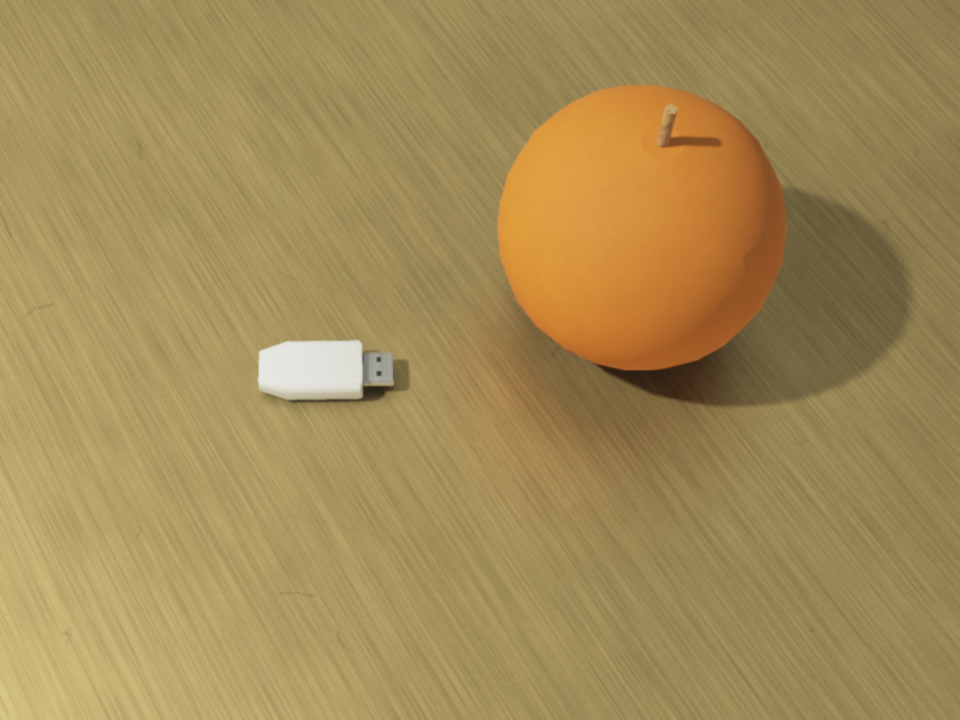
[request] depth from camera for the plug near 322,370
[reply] 322 millimetres
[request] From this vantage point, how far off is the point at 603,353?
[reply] 308 millimetres
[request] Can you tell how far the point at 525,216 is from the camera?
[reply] 303 millimetres
